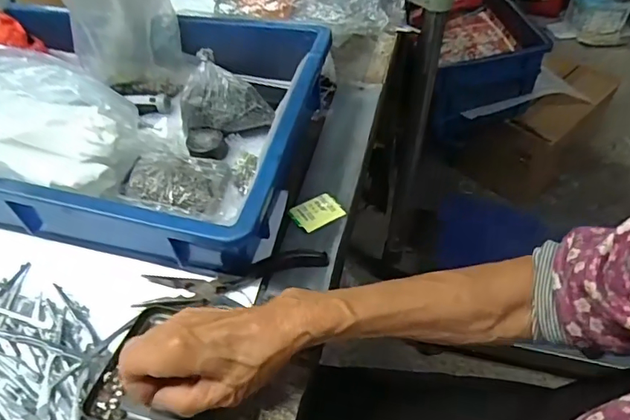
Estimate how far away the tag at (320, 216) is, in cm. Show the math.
Endpoints: (295, 224), (338, 203)
True size: about 4.5 cm
Size in the image = sqrt((338 - 295)^2 + (224 - 203)^2) = 48 px
Focal length: about 490 px
Depth = focal length * true size / size in the image = 490 * 4.5 / 48 = 45.9 cm
